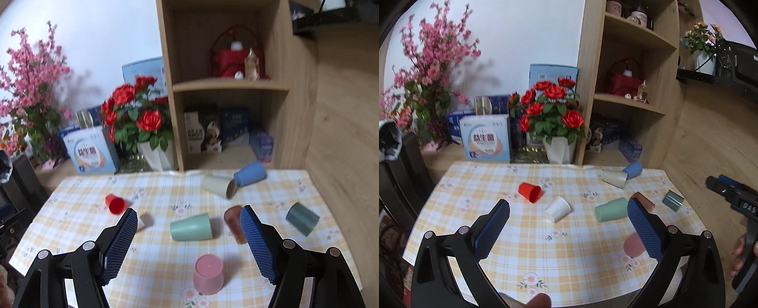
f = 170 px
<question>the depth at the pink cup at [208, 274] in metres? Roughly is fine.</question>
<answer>About 0.25 m from the camera.</answer>
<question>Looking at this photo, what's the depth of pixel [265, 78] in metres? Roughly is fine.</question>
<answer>Maybe 0.62 m.</answer>
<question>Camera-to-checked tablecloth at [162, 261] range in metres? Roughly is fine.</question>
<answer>I'd say 0.37 m.</answer>
